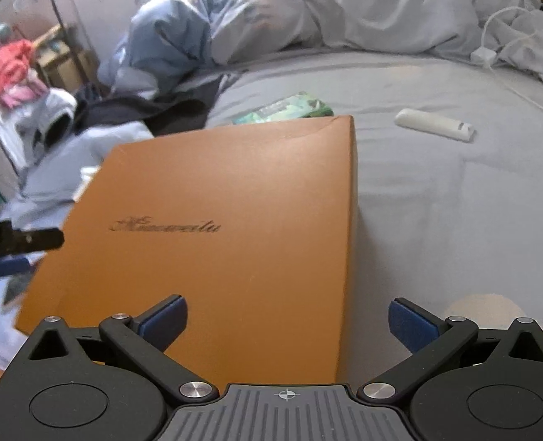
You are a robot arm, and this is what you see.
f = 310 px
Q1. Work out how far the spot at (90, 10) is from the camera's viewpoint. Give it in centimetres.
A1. approximately 105 cm

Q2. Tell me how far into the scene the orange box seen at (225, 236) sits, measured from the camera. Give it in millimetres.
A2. approximately 194 mm

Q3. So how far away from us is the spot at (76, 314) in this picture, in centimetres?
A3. approximately 18 cm

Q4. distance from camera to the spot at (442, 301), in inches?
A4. approximately 9 in

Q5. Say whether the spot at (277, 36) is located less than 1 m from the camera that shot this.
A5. yes

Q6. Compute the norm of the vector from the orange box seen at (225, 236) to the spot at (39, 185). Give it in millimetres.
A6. approximately 574 mm

